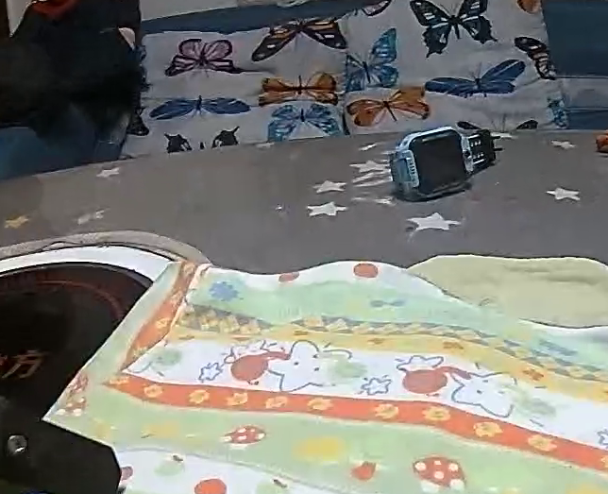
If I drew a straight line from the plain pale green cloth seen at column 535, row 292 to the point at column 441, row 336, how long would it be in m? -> 0.074m
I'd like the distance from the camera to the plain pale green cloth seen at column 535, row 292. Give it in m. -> 0.295m
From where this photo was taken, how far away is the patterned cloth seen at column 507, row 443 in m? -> 0.191m
